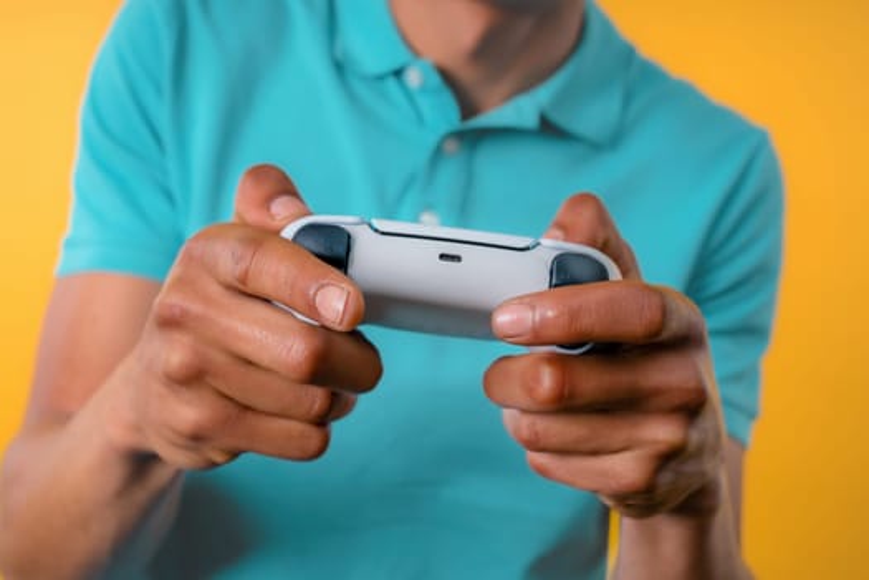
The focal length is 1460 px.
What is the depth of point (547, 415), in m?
0.675
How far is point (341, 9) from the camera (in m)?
0.974
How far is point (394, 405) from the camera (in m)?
0.925
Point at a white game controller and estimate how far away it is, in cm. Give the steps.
Position in the image: (444, 269)
Opposite edges: (282, 236), (616, 279)
Apparent size = √((616 - 282)² + (279 - 236)²) = 337 px
True size ≈ 15.3 cm
Distance = focal length × true size / apparent size = 1460 × 15.3 / 337 = 66.3 cm
